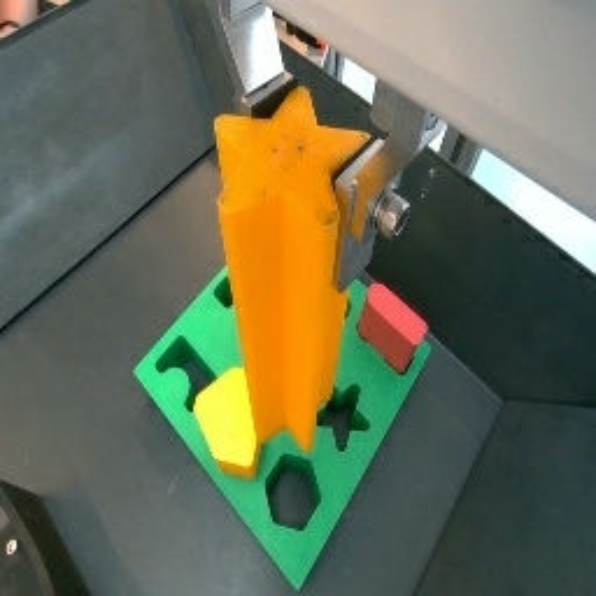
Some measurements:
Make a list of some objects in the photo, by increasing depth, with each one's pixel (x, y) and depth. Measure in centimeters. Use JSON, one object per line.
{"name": "yellow block", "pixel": [222, 410], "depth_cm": 31.6}
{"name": "red block", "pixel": [385, 320], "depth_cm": 35.8}
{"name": "green shape sorter board", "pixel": [203, 341], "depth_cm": 39.7}

